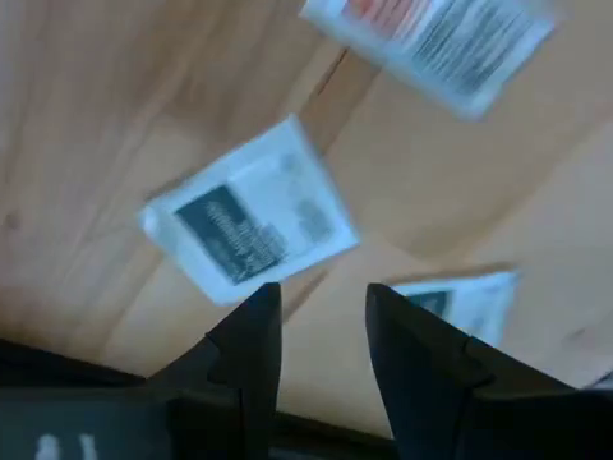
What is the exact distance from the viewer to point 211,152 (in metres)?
0.12

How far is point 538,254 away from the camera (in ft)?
0.53

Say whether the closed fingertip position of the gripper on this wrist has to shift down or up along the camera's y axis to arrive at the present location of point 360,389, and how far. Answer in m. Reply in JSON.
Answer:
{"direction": "down", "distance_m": 0.055}

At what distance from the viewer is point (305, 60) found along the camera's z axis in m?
0.11

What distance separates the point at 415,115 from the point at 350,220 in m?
0.04

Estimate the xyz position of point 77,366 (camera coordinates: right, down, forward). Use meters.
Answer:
(-0.088, 0.052, 0.154)

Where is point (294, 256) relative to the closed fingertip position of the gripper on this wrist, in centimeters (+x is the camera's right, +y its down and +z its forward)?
(-1.0, -1.1, 3.3)

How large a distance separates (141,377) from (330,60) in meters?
0.14

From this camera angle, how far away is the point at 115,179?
0.12m

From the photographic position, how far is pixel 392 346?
0.09 m

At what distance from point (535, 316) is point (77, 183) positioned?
187mm

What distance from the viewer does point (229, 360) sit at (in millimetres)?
63

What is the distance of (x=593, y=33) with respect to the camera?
11.4 centimetres

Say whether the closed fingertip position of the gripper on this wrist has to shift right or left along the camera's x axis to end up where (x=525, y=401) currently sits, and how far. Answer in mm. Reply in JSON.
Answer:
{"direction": "right", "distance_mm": 19}

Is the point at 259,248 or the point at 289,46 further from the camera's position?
the point at 259,248

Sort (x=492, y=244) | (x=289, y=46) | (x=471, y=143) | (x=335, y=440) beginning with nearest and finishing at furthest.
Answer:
(x=289, y=46) → (x=471, y=143) → (x=492, y=244) → (x=335, y=440)

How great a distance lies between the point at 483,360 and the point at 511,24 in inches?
3.50

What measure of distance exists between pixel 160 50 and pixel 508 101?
0.318ft

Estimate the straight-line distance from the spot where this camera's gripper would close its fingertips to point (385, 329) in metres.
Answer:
0.02

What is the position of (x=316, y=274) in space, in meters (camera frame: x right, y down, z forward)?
(0.003, 0.016, 0.149)

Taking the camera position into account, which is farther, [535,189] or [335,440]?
[335,440]

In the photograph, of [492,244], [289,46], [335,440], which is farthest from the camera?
[335,440]

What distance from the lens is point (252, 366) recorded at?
63mm

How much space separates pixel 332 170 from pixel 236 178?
0.095 feet

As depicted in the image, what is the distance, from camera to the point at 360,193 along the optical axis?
13.2cm

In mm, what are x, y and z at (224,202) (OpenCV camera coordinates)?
(-25, -8, 126)

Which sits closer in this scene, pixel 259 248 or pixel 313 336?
pixel 259 248
